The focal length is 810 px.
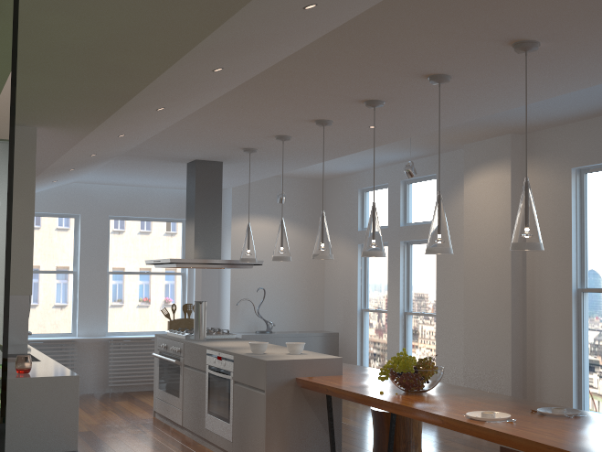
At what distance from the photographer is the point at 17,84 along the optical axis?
3783 millimetres

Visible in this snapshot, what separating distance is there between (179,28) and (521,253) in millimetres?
4945

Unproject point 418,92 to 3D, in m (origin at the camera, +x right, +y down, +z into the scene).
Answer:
(0.71, -0.81, 4.89)

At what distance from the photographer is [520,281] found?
710 cm

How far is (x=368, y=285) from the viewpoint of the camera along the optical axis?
32.3 feet

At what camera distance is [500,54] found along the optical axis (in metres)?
4.04

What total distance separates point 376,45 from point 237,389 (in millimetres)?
3126

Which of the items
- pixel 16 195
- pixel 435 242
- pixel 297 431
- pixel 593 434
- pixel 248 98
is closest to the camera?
pixel 593 434

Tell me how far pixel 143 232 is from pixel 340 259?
251 cm

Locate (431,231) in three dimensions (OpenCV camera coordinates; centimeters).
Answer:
(72, 3, 443)

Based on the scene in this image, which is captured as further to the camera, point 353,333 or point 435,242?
point 353,333

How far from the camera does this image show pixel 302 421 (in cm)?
568

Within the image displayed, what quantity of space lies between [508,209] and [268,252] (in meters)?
3.95

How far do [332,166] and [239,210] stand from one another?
150 cm

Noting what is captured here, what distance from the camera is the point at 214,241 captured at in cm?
781

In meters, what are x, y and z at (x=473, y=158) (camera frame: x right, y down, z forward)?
(1.64, -0.64, 7.62)

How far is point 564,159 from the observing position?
264 inches

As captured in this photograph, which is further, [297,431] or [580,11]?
[297,431]

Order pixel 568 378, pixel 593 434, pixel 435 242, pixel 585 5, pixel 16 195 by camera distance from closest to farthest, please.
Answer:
1. pixel 585 5
2. pixel 593 434
3. pixel 435 242
4. pixel 16 195
5. pixel 568 378

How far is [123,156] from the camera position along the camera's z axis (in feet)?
25.2

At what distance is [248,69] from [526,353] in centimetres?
406

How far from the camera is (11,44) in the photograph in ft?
6.58
